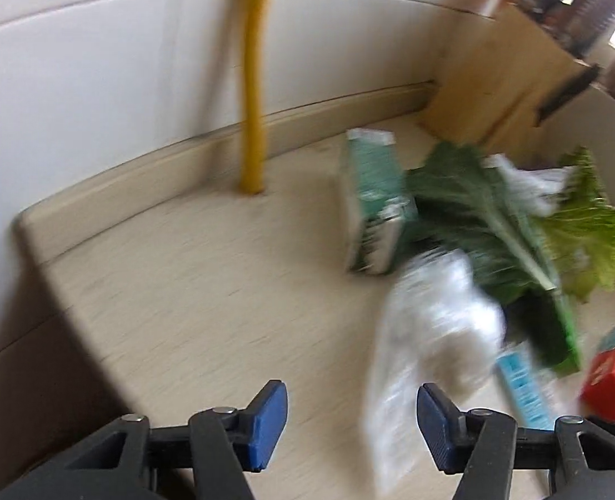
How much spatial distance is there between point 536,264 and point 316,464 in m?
0.22

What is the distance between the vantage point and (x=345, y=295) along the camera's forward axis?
0.29 m

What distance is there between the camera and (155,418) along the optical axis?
203mm

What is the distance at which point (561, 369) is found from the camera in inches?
10.95

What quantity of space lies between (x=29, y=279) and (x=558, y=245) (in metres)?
0.46

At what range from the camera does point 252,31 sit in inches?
10.64

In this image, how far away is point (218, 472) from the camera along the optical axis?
70 mm

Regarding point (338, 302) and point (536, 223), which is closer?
point (338, 302)

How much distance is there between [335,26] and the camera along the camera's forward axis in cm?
35.6

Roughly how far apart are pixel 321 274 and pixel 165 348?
0.12m

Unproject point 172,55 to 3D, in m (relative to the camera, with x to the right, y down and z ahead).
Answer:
(-0.096, -0.136, 0.256)

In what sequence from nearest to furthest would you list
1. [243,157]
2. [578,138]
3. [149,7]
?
[149,7] → [243,157] → [578,138]

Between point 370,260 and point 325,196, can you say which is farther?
point 325,196

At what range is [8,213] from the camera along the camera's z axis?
221 mm

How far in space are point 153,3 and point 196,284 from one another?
0.622 ft

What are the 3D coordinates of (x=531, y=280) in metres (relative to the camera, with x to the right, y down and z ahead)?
(0.166, 0.020, 0.277)

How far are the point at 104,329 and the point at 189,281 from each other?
6.8 centimetres

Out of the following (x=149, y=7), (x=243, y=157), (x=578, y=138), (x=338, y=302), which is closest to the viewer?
(x=149, y=7)

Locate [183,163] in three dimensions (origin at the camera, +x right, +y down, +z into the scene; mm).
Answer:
(-98, -69, 314)

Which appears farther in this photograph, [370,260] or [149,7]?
[370,260]

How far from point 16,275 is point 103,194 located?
90 millimetres

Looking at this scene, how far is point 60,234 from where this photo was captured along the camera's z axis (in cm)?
25.2

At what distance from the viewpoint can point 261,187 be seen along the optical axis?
351 mm
